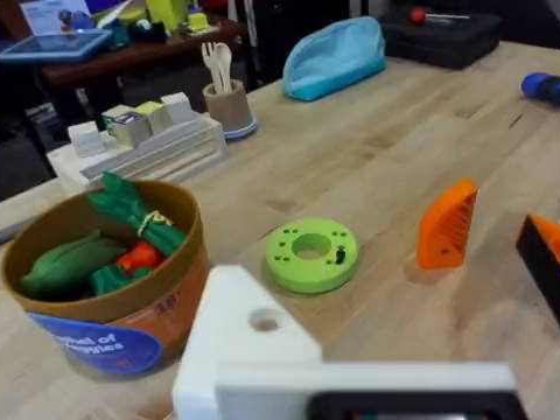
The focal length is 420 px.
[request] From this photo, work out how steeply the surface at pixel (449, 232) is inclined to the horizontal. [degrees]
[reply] 89°
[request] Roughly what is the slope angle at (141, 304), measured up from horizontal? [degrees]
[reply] 85°
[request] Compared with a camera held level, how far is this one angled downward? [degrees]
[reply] 37°
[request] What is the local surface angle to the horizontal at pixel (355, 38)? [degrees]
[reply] 68°
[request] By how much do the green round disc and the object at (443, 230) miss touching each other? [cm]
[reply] 5.4 cm
